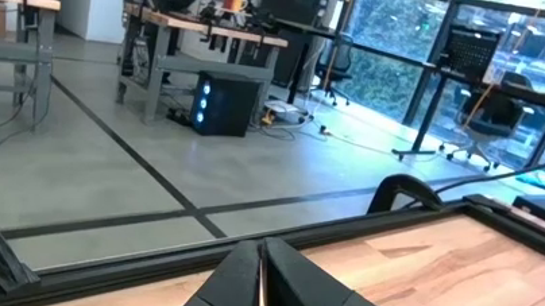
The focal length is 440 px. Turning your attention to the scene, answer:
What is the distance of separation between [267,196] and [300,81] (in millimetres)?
1735

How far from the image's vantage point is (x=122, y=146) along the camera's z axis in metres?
2.658

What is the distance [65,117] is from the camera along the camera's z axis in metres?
2.861

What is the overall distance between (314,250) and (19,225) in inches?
61.23

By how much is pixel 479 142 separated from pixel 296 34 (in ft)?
6.179

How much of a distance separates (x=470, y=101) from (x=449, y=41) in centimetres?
57.9

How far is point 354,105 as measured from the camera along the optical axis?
15.911 feet

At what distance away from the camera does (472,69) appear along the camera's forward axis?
357.8 centimetres

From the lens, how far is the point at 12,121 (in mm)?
2565

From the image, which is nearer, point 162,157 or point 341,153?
point 162,157

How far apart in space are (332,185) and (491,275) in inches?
90.26

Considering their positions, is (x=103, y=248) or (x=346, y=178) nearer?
(x=103, y=248)

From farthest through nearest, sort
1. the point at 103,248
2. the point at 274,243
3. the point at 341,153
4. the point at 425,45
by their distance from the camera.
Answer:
the point at 425,45
the point at 341,153
the point at 103,248
the point at 274,243

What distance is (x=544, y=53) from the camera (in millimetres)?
4100

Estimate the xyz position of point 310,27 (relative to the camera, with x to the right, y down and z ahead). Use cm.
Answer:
(27.9, -95.4, 347.4)

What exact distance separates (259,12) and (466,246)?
8.654 ft

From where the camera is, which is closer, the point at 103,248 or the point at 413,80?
the point at 103,248

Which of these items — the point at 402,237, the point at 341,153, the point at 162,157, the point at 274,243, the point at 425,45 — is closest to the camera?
the point at 274,243

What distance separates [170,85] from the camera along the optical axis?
3206 mm

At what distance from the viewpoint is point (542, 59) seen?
4106 mm

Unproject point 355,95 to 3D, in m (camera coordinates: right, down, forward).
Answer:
(0.854, -0.603, 4.811)

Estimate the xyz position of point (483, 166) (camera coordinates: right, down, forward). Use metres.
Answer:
(1.849, 0.130, 4.117)

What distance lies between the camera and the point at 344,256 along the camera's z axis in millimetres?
526
